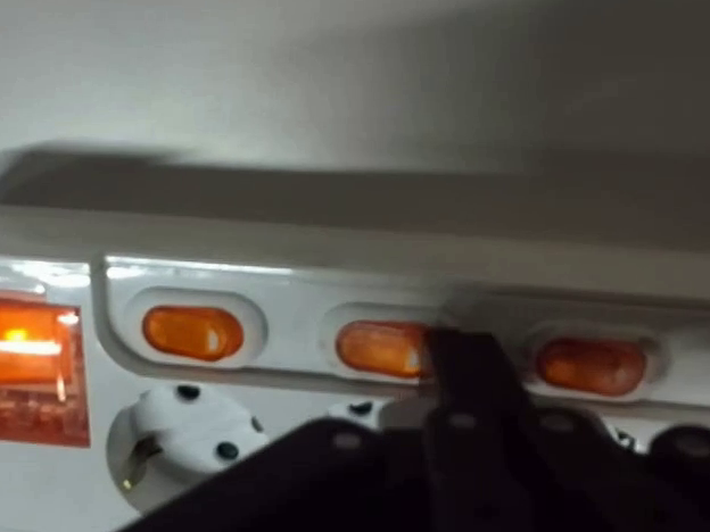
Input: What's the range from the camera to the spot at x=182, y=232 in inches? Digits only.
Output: 7.5
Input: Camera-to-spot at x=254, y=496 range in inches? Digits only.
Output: 4.1
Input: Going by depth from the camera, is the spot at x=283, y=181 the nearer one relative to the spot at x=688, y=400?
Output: no
